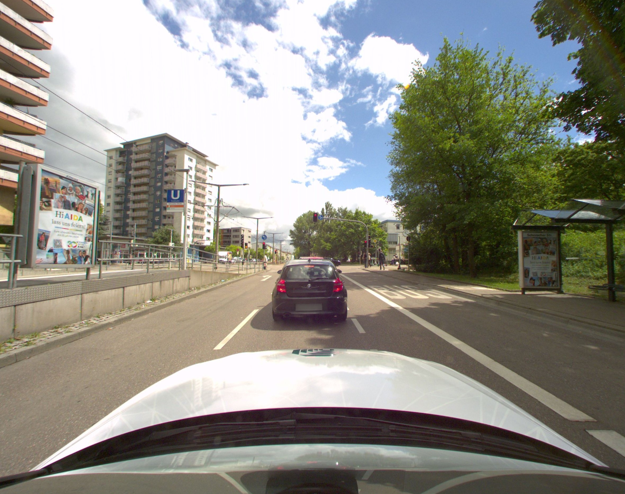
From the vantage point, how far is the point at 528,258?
9.11 m

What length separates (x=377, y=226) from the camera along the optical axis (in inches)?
2232

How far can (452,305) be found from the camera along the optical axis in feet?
24.7

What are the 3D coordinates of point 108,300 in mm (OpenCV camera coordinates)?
(-4934, 1277, 6132)

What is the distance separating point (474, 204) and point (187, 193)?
1342 cm

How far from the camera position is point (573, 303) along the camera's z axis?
22.9ft

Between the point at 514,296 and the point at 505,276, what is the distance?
31.2 feet

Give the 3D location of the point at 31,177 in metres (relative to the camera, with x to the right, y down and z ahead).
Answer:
(-5.08, -1.23, 4.60)

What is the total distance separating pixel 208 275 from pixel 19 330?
7.85 metres

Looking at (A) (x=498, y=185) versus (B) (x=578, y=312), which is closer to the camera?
(B) (x=578, y=312)

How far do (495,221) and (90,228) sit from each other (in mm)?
18443

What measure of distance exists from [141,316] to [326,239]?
6610 centimetres

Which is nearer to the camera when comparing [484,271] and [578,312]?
[578,312]

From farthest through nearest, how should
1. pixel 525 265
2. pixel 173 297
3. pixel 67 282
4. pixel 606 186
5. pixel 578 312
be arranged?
pixel 606 186 → pixel 525 265 → pixel 173 297 → pixel 578 312 → pixel 67 282

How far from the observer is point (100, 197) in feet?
19.8

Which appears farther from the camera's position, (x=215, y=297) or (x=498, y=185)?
(x=498, y=185)

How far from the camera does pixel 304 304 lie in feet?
17.3

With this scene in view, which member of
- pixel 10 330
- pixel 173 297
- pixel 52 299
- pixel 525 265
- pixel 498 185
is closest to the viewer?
pixel 10 330

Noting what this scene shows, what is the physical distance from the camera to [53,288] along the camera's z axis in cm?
481

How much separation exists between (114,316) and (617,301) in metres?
13.4

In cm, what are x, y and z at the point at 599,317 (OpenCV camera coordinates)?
(609, 147, 549)

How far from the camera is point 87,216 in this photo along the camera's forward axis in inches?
221

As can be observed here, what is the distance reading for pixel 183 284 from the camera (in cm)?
972
